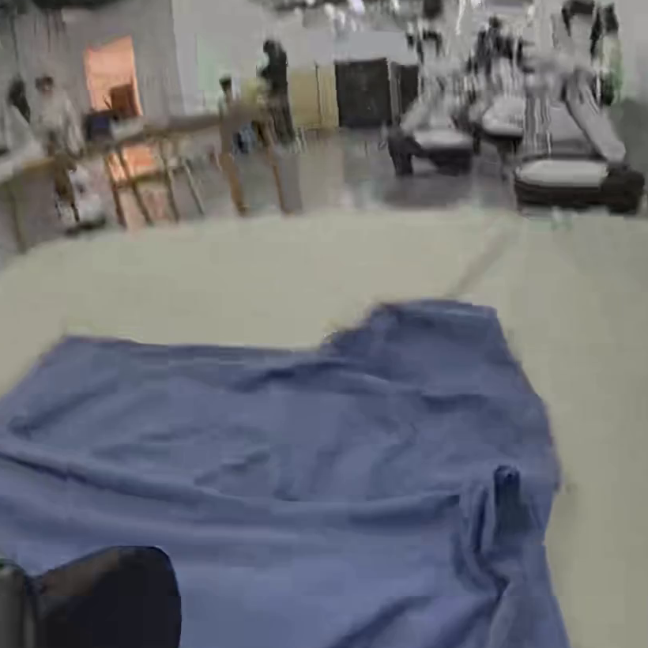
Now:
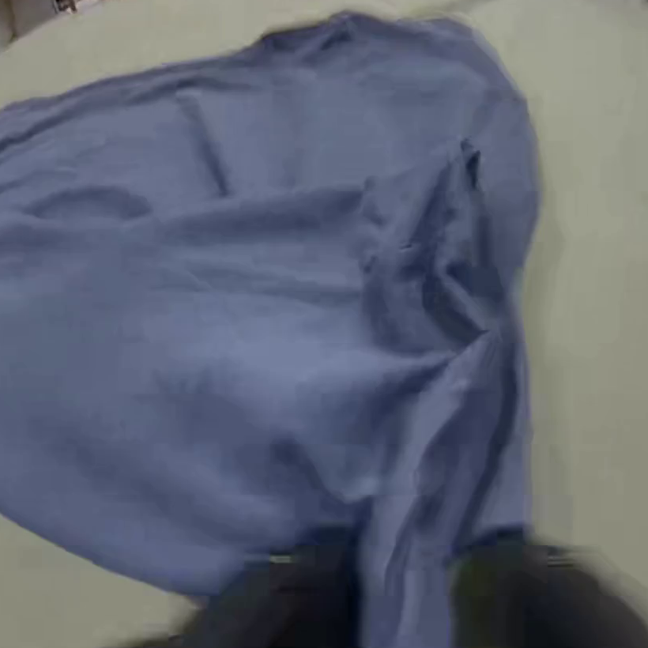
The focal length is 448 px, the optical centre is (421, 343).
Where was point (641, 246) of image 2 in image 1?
[639, 645]
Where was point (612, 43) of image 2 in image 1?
[599, 326]
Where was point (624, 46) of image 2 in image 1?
[611, 326]
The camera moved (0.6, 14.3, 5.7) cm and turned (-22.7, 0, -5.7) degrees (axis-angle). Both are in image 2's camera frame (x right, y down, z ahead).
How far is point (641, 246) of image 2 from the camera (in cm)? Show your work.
Match in image 1: (639, 645)
Lens distortion: too large to triangulate
Depth ≈ 19.8 cm
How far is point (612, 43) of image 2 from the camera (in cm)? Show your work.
Match in image 1: (599, 326)
Lens distortion: too large to triangulate
Depth ≈ 39.3 cm
